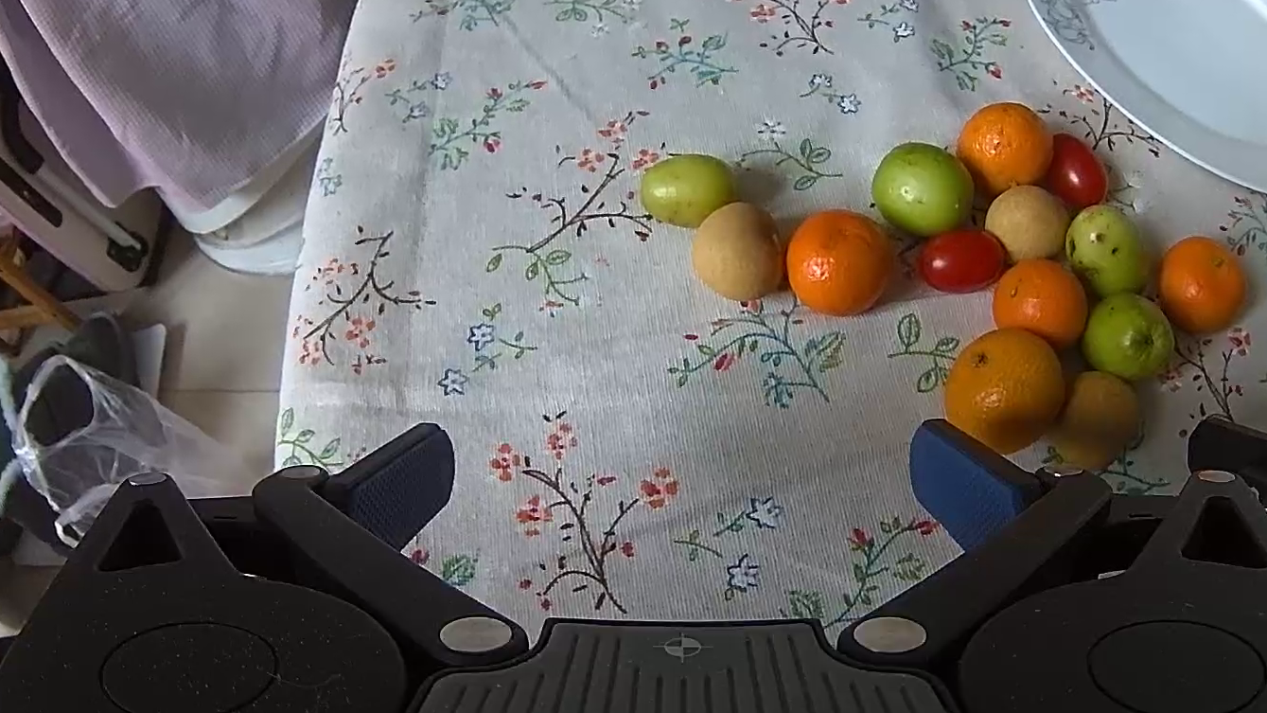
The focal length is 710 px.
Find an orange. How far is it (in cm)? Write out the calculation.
Location: (837, 251)
Edges: (786, 262), (894, 262)
Span in the image = 894 − 786 = 108 px
Real span ≈ 3.2 cm
Distance from the camera = focal length × real span / span in the image = 710 × 3.2 / 108 = 21.0 cm
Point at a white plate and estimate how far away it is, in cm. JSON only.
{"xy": [1195, 42], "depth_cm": 26.2}
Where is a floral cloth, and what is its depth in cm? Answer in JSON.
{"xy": [785, 4], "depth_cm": 29.0}
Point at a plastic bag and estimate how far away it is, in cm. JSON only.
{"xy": [133, 435], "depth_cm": 40.2}
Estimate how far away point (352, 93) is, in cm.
28.1
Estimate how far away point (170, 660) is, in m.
0.046
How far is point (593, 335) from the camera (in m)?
0.216
